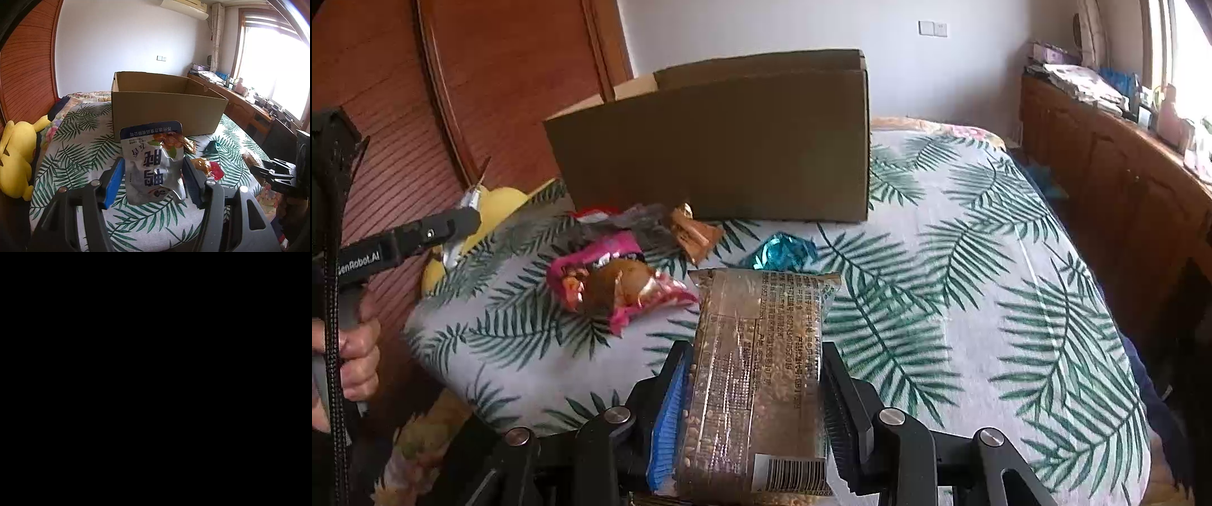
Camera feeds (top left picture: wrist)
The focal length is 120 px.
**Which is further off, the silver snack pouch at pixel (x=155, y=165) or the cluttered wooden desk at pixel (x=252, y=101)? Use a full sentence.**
Between the silver snack pouch at pixel (x=155, y=165) and the cluttered wooden desk at pixel (x=252, y=101), the object deeper in the scene is the cluttered wooden desk.

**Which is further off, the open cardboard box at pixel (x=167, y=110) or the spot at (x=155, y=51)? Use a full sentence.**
Between the open cardboard box at pixel (x=167, y=110) and the spot at (x=155, y=51), the object deeper in the scene is the spot at (x=155, y=51).

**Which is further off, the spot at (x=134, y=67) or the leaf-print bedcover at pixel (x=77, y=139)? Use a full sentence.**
Between the spot at (x=134, y=67) and the leaf-print bedcover at pixel (x=77, y=139), the object deeper in the scene is the spot at (x=134, y=67).

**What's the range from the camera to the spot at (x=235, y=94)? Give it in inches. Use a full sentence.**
The spot at (x=235, y=94) sits 50.5 inches from the camera.

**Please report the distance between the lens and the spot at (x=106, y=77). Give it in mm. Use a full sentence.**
The depth of the spot at (x=106, y=77) is 1796 millimetres.

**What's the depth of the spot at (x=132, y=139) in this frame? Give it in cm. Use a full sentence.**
From the viewpoint of this photo, the spot at (x=132, y=139) is 12.5 centimetres away.

